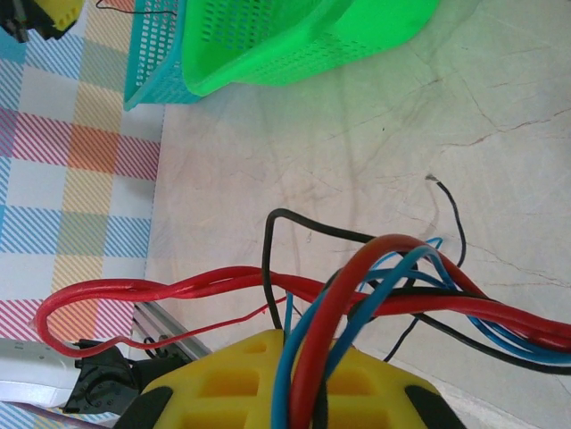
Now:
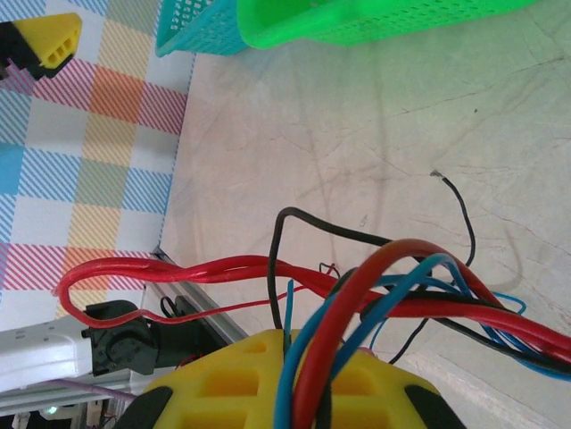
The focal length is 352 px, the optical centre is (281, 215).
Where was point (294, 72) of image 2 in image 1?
[245, 113]
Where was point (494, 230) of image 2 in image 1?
[407, 229]
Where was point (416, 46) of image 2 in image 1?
[335, 80]
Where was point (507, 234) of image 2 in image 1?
[417, 231]
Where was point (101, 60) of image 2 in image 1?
[76, 119]
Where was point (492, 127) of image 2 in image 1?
[397, 141]
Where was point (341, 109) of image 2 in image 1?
[283, 140]
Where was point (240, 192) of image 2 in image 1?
[209, 227]
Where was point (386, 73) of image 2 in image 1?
[315, 105]
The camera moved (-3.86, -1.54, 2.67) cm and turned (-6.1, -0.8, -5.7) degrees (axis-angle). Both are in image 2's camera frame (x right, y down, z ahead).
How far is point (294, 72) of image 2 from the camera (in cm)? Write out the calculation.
In image 1: (245, 113)
Lens distortion: small
With the camera's turn undone = (245, 113) rotated by (6.1, 0.8, 5.7) degrees = (261, 68)
Disparity in x = 261 − 294 = -33 px
Pixels from centre = 261 − 281 = -20 px
Depth = (focal length × move right − pixels from centre × move ahead) ÷ disparity = (352 × (-3.86) − (-20) × 2.67) ÷ (-33) = (-1358.72 − (-53.4)) ÷ (-33) = -1305.32 ÷ (-33) = 39.6 cm
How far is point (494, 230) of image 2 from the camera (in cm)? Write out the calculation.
In image 1: (407, 229)
Lens distortion: small
With the camera's turn undone = (407, 229) rotated by (6.1, 0.8, 5.7) degrees = (412, 204)
Disparity in x = 412 − 494 = -82 px
Pixels from centre = 412 − 281 = 131 px
Depth = (focal length × move right − pixels from centre × move ahead) ÷ disparity = (352 × (-3.86) − 131 × 2.67) ÷ (-82) = (-1358.72 − 349.77) ÷ (-82) = -1708.49 ÷ (-82) = 20.8 cm
